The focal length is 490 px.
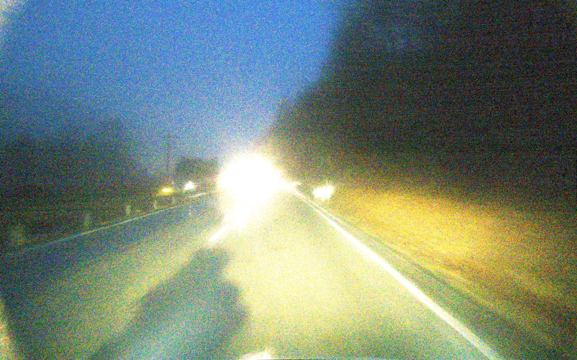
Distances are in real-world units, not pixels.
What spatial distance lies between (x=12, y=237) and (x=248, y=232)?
18.8ft

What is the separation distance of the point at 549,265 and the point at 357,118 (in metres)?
31.3

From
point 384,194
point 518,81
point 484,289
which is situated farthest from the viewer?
point 384,194

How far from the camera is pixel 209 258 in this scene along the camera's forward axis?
8953 millimetres

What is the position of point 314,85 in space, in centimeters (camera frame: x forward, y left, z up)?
(4524, -200, 816)

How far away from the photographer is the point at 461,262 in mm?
8285

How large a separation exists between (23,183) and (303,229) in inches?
1385

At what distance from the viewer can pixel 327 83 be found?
4602cm

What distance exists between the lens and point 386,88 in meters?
23.9

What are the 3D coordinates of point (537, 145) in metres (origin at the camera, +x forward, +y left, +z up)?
(12.74, -6.40, 0.79)

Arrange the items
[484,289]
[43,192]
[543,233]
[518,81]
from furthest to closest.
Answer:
[43,192] > [518,81] > [543,233] > [484,289]

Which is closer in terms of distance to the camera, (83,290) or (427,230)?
(83,290)

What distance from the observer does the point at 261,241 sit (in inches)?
472

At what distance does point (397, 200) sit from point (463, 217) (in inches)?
257

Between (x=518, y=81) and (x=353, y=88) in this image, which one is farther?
(x=353, y=88)

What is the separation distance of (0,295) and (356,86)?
2684 cm

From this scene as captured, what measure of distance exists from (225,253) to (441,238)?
4.59 meters

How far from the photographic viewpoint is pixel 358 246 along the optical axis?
11.2 meters

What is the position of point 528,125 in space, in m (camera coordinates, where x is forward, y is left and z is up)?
(13.10, -6.34, 1.34)

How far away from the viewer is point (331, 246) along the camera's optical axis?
11.2 meters

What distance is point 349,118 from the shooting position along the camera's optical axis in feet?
133

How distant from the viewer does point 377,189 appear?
2322 cm

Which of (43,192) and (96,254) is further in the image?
(43,192)
